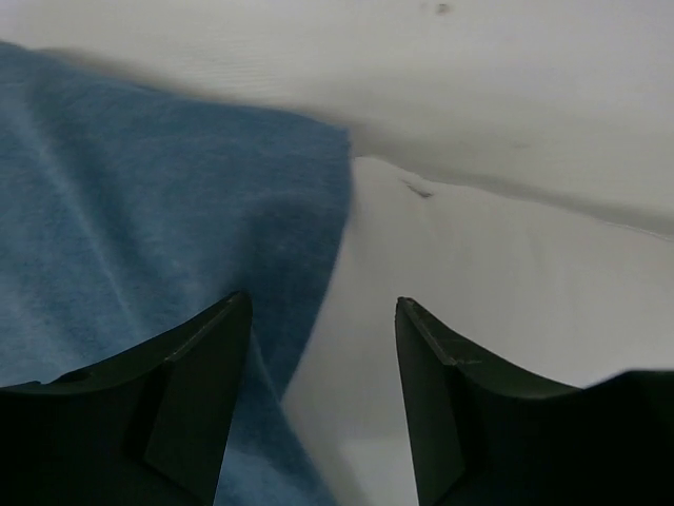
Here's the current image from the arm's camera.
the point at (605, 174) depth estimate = 33.6 centimeters.
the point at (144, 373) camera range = 7.4 centimeters.
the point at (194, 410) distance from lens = 9.2 centimeters.
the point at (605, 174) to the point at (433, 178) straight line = 14.4 centimeters.
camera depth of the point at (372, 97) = 31.0 centimeters.
